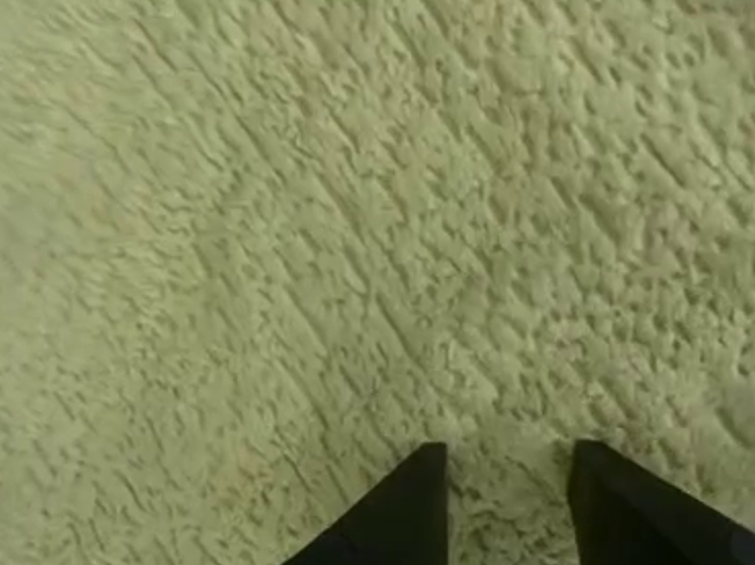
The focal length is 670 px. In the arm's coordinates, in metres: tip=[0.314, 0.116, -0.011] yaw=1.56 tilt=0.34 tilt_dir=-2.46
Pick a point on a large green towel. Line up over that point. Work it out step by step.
Large green towel: at (445, 230)
Spot straight below the gripper: (512, 467)
Gap right in the picture ≈ -0.011 m
Gap up in the picture ≈ 0.038 m
Picture right, in the arm's axes = (cos(yaw), sin(yaw)) = (cos(1.56), sin(1.56)) = (0.011, 1.000)
Picture up, in the arm's axes = (-sin(yaw), cos(yaw)) = (-1.000, 0.011)
Move = gap right · picture right + gap up · picture up = -0.011 · (0.011, 1.000) + 0.038 · (-1.000, 0.011) = (-0.038, -0.011) m
Goal = tip + move = (0.314, 0.116) + (-0.038, -0.011) = (0.276, 0.105) m
Length of the move = √((-0.038)² + (-0.011)²) = 0.040 m
Lined up already (within 0.02 m)? 0.040 ≥ 0.02, so no
